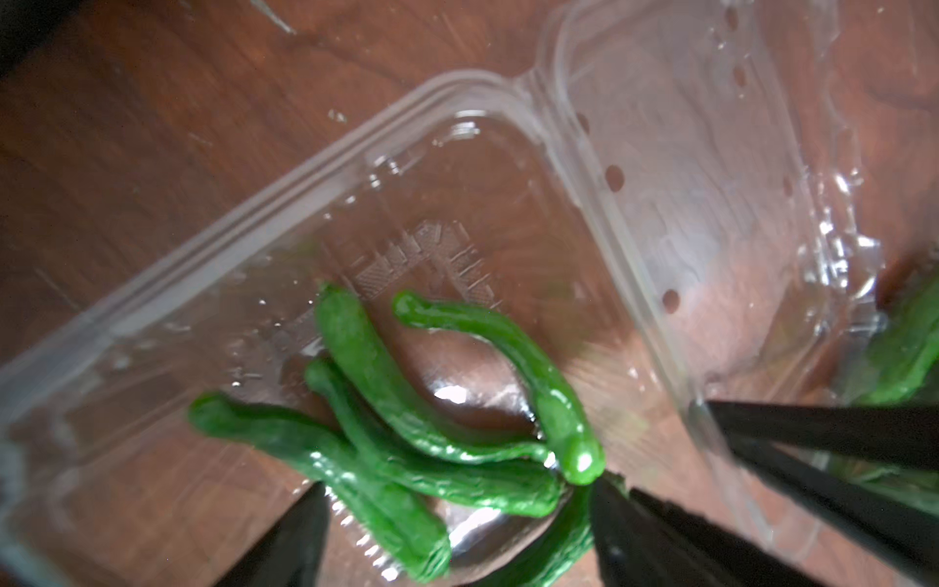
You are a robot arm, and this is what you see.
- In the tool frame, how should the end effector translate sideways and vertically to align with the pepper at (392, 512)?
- 26 millimetres left, 30 millimetres down.
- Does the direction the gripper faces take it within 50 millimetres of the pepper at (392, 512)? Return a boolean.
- True
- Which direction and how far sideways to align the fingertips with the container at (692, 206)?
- 94 millimetres right.
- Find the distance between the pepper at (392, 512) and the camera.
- Roughly 119 millimetres.
